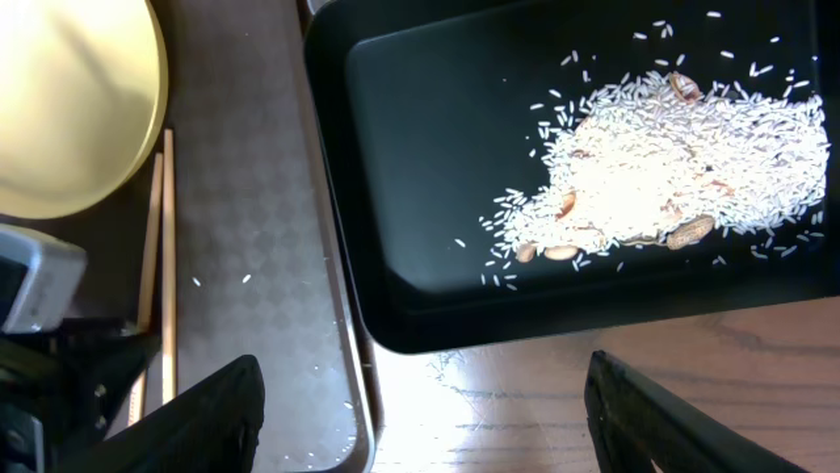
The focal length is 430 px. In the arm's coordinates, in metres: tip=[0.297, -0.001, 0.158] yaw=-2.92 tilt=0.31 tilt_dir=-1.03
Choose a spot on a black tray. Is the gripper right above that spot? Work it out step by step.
Black tray: at (433, 70)
Going straight down, the gripper lands at: (445, 256)
Offset right in the picture ~ -0.008 m
Offset up in the picture ~ 0.108 m
Picture right, in the arm's axes = (cos(yaw), sin(yaw)) = (cos(-2.92), sin(-2.92)) = (-0.976, -0.220)
Picture up, in the arm's axes = (-sin(yaw), cos(yaw)) = (0.220, -0.976)
Move = offset right * picture right + offset up * picture up = -0.008 * (-0.976, -0.220) + 0.108 * (0.220, -0.976) = (0.032, -0.104) m
Target = tip + move = (0.297, -0.001) + (0.032, -0.104) = (0.329, -0.105) m
Distance to move = sqrt(0.032**2 + (-0.104)**2) = 0.109 m
Lined up (within 0.02 m)? 0.109 >= 0.02, so no
